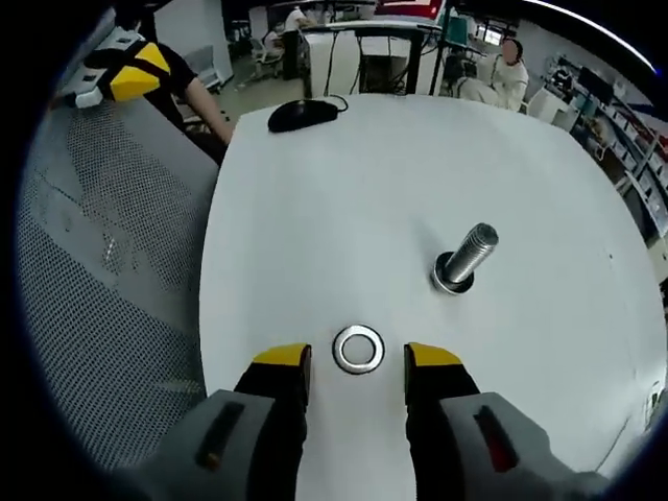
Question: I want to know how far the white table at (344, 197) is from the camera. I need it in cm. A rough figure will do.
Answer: 22cm

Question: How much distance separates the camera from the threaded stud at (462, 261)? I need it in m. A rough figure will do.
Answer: 0.13m

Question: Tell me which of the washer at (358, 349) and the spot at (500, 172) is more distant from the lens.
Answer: the spot at (500, 172)

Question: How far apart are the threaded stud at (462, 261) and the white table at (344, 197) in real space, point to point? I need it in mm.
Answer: 132mm

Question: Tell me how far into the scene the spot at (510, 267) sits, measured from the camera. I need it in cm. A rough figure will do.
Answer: 17cm

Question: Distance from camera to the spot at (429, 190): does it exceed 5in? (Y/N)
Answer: Y

